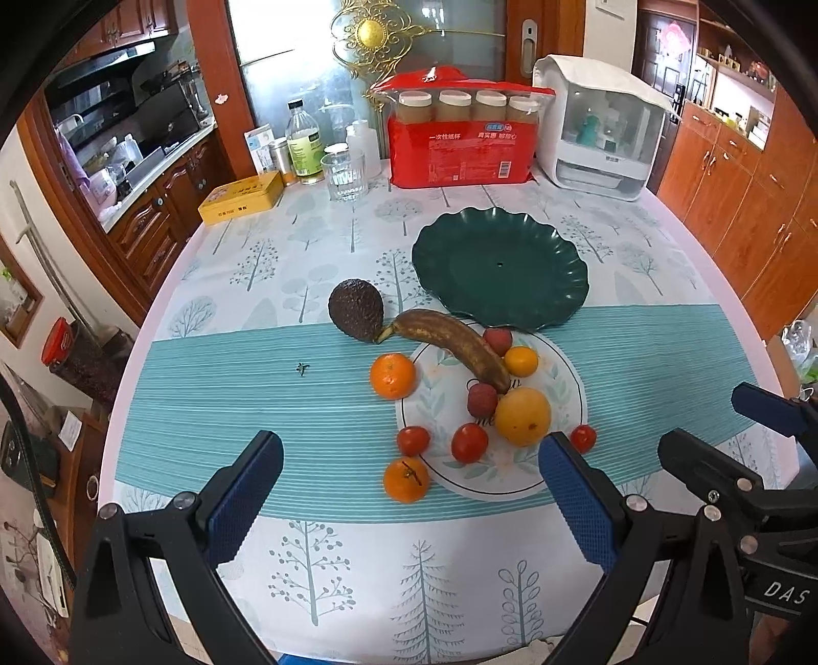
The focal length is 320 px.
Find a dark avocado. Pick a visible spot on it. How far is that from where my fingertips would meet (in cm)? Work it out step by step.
Where the fingertips would meet: at (406, 428), depth ~ 13.1 cm
Dark avocado: at (356, 309), depth ~ 32.4 cm
Ahead = object depth - fingertip depth = 32.4 - 13.1 = 19.3 cm
Right of the fingertips ~ -5.3 cm
Down from the fingertips ~ -7.4 cm
Distance = sqrt(ahead**2 + right**2 + down**2) = sqrt(19.3**2 + (-5.3)**2 + (-7.4)**2) = 21.3 cm
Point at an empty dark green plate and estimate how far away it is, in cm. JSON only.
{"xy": [499, 273], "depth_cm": 40.4}
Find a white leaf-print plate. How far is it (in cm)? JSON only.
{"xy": [565, 404], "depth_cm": 30.1}
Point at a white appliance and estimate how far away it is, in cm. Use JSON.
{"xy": [601, 127], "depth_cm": 42.5}
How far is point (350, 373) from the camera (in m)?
0.34
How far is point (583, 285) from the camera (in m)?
0.36
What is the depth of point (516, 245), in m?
0.43
